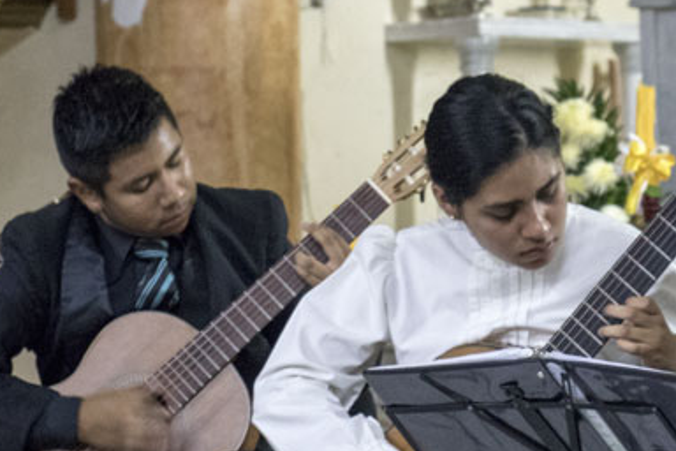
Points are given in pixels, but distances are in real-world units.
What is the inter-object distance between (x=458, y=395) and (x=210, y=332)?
3.82 ft

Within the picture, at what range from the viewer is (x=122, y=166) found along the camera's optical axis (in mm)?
3912

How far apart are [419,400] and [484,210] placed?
2.32 feet

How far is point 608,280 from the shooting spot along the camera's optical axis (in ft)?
10.4

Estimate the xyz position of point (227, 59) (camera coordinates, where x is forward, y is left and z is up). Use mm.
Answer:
(6027, 339, 513)

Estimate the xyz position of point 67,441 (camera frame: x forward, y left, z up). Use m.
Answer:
(3.72, 0.52, -0.41)

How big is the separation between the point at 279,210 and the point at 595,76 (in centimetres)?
456

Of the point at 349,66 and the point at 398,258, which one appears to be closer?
the point at 398,258

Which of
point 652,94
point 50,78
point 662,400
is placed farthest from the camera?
point 50,78

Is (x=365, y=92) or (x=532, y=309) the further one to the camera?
(x=365, y=92)

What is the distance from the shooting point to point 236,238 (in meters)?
4.04

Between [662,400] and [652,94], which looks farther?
[652,94]

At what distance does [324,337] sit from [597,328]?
593mm

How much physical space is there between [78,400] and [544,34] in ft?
14.4

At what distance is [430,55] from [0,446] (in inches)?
174

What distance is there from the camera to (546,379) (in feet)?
8.43

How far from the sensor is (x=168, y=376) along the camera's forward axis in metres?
3.74

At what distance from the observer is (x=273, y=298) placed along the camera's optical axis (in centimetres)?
380

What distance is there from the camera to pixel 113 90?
3987 mm

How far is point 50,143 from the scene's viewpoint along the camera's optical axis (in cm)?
705

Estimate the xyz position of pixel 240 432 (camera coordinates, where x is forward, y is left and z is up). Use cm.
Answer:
(370, 19, -40)

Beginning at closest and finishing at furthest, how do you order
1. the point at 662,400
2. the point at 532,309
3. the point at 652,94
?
the point at 662,400 < the point at 532,309 < the point at 652,94

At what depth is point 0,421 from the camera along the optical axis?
3.75 m
